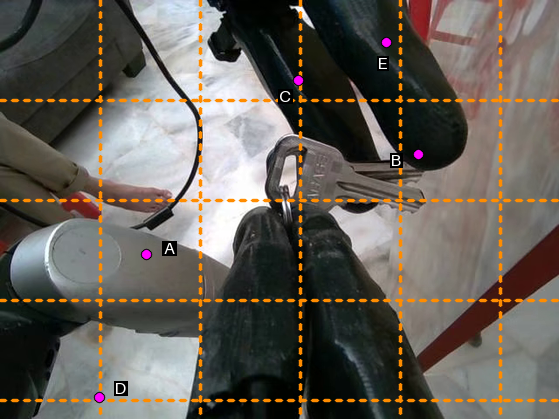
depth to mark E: 80 millimetres
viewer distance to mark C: 122 millimetres
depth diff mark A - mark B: 195 millimetres
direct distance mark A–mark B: 247 millimetres
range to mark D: 857 millimetres
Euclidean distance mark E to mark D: 1043 millimetres
